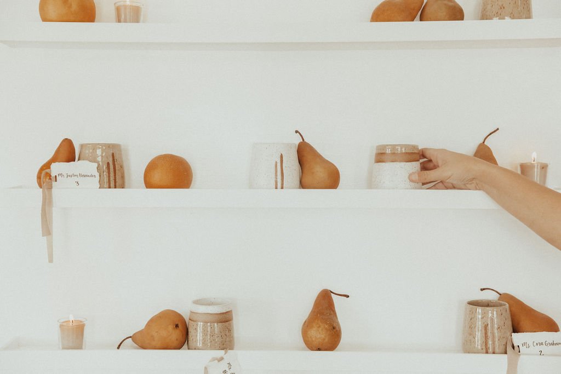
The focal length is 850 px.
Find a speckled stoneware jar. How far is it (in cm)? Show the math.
Location: (486, 327)
Endpoints: (480, 352), (492, 300)
Size in the image = sqrt((492 - 480)^2 + (352 - 300)^2) = 53 px
True size: about 9.0 cm
Depth = focal length * true size / size in the image = 850 * 9.0 / 53 = 144.3 cm
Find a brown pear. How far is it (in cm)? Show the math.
Location: (161, 332)
Endpoints: (117, 346), (186, 324)
Size in the image = sqrt((186 - 117)^2 + (346 - 324)^2) = 72 px
True size: about 12.3 cm
Depth = focal length * true size / size in the image = 850 * 12.3 / 72 = 145.2 cm
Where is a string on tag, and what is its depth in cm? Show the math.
Location: (47, 213)
Endpoints: (45, 170), (49, 262)
Size in the image = sqrt((49 - 45)^2 + (262 - 170)^2) = 92 px
True size: about 15.2 cm
Depth = focal length * true size / size in the image = 850 * 15.2 / 92 = 140.4 cm
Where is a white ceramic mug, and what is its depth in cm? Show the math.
Location: (275, 166)
Endpoints: (251, 165), (299, 168)
Size in the image = sqrt((299 - 251)^2 + (168 - 165)^2) = 48 px
True size: about 8.1 cm
Depth = focal length * true size / size in the image = 850 * 8.1 / 48 = 143.4 cm
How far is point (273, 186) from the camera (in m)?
1.412
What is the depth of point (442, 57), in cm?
151.5
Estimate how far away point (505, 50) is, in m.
1.507
